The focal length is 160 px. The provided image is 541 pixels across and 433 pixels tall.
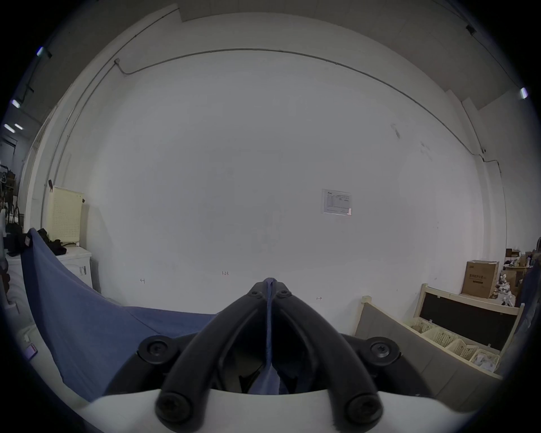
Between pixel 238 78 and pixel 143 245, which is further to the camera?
pixel 238 78

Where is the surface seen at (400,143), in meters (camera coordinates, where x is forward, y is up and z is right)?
(1.102, 0.713, 1.256)

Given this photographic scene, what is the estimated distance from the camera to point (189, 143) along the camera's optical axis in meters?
0.99

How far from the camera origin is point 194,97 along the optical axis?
1.03m

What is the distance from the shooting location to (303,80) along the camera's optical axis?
1.10 meters

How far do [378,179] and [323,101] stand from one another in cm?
79.1

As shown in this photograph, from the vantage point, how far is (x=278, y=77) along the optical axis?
3.574ft

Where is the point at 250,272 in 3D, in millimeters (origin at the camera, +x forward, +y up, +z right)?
(932, -338, -123)

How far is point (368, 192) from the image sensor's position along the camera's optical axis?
1.03 meters

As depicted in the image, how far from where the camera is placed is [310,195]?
1.00 m

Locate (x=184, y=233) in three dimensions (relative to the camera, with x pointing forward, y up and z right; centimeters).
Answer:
(92.7, -10.7, -55.4)

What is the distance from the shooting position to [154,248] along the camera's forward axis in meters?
0.90

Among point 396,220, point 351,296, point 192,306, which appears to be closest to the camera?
point 192,306

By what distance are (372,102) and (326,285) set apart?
1732 millimetres

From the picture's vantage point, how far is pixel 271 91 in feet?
3.50

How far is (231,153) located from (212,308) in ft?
3.38

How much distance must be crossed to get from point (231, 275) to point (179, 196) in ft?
2.01

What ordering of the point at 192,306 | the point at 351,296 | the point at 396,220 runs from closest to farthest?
1. the point at 192,306
2. the point at 351,296
3. the point at 396,220

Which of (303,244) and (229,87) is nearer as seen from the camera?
(303,244)

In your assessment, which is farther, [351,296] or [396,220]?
[396,220]

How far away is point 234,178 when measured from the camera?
0.98 m

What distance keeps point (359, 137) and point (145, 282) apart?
1.99 meters

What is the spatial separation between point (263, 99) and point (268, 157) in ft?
1.79
